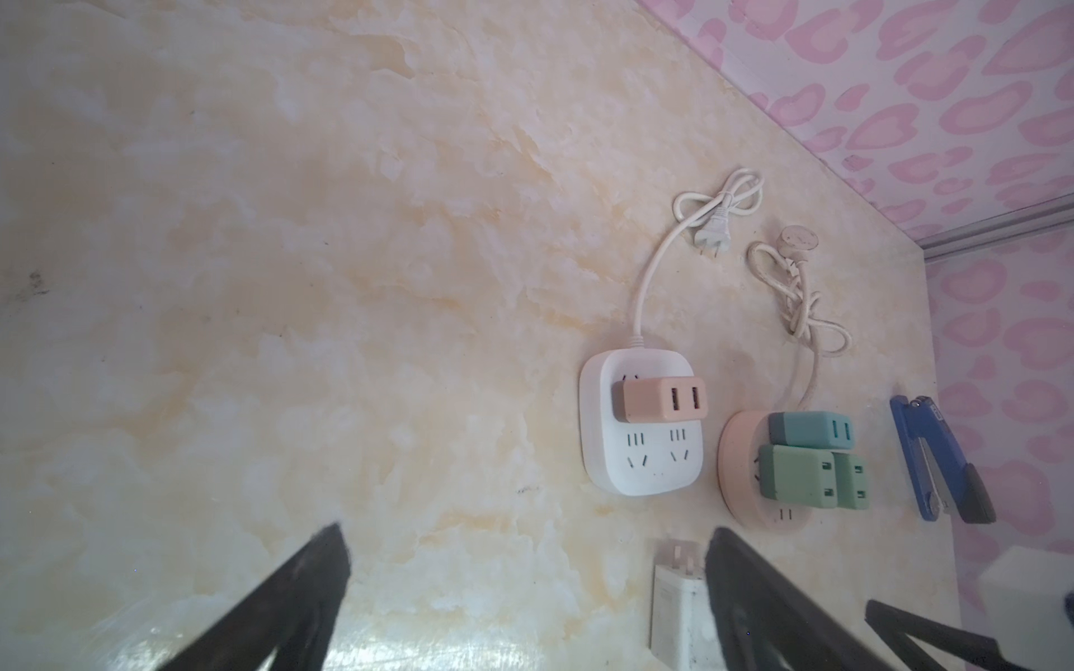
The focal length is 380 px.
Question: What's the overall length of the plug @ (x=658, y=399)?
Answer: roughly 2.2 in

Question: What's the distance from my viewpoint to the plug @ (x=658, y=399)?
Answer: roughly 8.9 in

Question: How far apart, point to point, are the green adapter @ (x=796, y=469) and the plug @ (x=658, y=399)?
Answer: roughly 6.5 in

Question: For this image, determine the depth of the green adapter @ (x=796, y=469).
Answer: roughly 11.7 in

